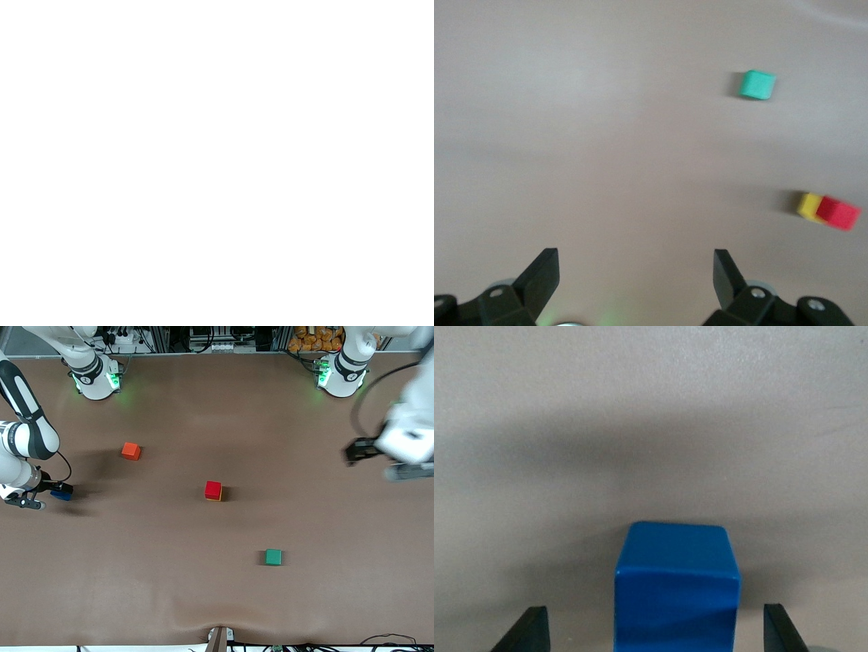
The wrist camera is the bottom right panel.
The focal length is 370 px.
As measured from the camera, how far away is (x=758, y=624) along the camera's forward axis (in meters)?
0.198

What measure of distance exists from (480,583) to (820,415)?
194mm

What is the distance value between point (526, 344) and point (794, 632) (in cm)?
16.2

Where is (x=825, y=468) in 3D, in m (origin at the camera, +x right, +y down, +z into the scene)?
(0.086, -0.010, 0.172)

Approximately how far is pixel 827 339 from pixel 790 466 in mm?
61

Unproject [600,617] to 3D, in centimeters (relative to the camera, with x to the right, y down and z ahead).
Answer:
(-2.7, 7.0, 20.4)

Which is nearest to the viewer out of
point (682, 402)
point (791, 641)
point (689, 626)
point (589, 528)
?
point (791, 641)

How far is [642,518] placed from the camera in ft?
0.611

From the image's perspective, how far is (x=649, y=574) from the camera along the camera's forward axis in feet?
0.469

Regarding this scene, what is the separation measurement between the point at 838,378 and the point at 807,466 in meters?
0.044

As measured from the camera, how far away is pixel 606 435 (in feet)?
0.578

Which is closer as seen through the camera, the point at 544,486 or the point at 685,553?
the point at 685,553

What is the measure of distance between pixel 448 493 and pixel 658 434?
0.358ft

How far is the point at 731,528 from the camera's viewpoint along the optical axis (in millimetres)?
184

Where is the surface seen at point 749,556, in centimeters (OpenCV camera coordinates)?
(5.2, 3.5, 18.8)

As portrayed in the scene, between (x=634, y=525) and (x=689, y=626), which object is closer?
(x=689, y=626)

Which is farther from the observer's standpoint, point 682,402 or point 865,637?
point 865,637

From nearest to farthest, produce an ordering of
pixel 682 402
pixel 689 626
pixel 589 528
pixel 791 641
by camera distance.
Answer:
1. pixel 791 641
2. pixel 689 626
3. pixel 682 402
4. pixel 589 528

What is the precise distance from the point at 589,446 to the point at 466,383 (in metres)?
0.063

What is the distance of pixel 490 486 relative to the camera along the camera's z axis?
18.7 centimetres

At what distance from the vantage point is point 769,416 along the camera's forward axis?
168 millimetres

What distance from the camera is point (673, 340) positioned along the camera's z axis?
162 millimetres

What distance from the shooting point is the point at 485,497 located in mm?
189
